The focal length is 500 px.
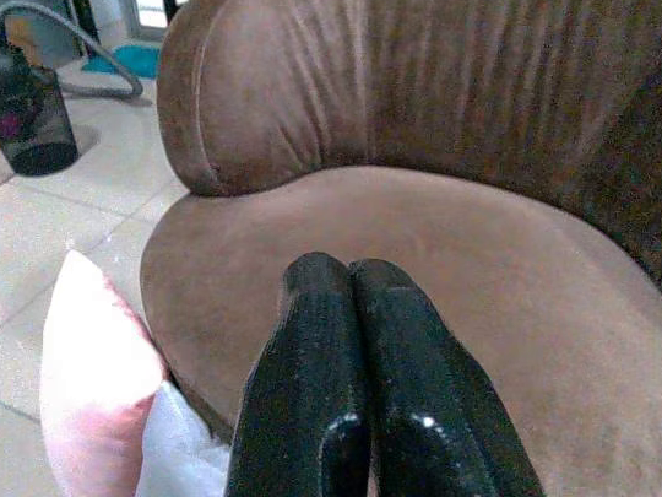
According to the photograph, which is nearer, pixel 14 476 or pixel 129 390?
pixel 129 390

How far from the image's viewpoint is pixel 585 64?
0.645 m

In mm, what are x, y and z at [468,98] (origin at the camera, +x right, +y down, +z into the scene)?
(199, -216, 715)

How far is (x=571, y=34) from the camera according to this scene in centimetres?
64.7

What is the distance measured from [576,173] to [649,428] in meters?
0.359

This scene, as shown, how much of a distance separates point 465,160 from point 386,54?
7.75 inches

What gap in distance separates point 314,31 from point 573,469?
1.996 feet

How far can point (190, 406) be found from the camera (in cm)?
50.4

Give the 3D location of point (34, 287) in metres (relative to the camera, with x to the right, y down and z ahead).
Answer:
(-0.670, 0.089, 1.086)

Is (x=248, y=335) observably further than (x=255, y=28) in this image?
No

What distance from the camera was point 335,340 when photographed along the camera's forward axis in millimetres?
67

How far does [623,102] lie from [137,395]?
67.0 cm

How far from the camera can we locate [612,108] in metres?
0.639

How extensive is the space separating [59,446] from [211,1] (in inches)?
23.79

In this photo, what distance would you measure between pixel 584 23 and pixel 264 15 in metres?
0.418

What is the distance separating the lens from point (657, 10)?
23.58 inches

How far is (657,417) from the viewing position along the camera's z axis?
0.460 m

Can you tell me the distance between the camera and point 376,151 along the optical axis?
80.0 centimetres

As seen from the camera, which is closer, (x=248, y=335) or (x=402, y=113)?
(x=248, y=335)

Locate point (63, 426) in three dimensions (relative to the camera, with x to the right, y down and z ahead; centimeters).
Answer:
(-31.6, 21.0, 57.1)

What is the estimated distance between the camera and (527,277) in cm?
57.4
